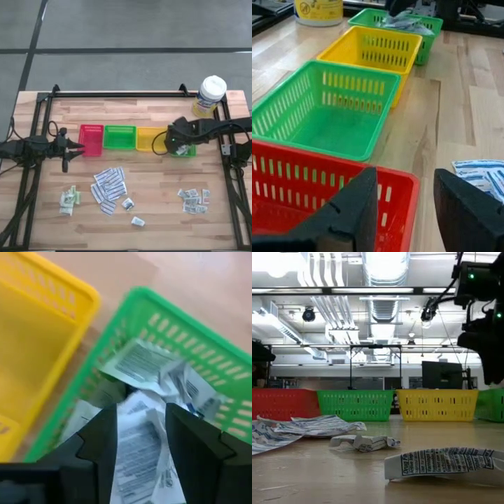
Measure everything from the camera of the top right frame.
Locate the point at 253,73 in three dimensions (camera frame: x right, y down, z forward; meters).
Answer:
(-0.207, -0.086, 0.473)

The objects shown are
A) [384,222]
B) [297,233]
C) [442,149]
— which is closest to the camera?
[297,233]

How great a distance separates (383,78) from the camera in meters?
0.350

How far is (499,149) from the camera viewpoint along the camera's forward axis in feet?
1.156

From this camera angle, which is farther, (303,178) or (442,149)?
(442,149)

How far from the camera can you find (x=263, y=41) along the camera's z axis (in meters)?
0.575

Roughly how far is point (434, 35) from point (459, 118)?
0.182 metres

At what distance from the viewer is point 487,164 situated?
316 mm

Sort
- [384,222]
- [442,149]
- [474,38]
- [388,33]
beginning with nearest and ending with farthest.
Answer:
1. [384,222]
2. [442,149]
3. [388,33]
4. [474,38]

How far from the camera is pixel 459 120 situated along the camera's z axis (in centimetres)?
39.8

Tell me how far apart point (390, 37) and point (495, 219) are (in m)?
0.441

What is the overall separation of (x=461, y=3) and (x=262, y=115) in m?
0.614

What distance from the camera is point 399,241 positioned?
0.173 m

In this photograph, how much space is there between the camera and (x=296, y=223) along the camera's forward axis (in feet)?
0.811

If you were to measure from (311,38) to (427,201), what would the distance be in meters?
0.460

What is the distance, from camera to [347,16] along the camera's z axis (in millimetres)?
771

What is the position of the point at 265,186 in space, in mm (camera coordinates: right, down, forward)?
(-100, 54, 253)

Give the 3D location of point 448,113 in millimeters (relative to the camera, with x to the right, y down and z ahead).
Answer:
(102, -18, 408)

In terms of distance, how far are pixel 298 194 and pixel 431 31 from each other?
0.443m

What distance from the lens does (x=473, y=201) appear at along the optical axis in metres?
0.076

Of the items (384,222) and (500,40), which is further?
(500,40)

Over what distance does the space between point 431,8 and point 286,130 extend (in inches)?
22.31

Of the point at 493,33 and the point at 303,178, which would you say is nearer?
the point at 303,178
